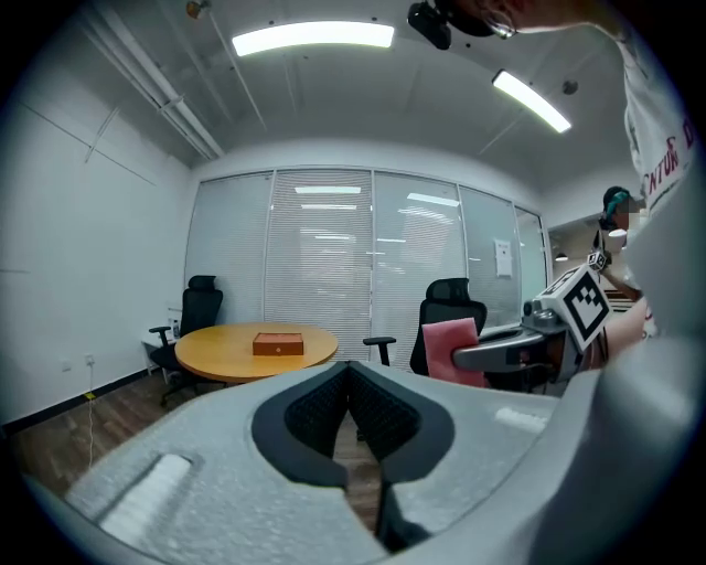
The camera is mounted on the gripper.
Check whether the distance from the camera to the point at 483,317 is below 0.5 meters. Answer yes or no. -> No
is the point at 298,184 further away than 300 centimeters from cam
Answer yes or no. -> No
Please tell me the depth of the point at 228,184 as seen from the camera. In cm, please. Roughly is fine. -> Looks like 161 centimeters.
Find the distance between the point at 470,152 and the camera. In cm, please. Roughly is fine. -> I'd say 183 centimeters.
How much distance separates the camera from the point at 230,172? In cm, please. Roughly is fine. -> Depth: 157 centimeters.
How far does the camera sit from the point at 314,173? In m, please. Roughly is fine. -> Its depth is about 1.68 meters.
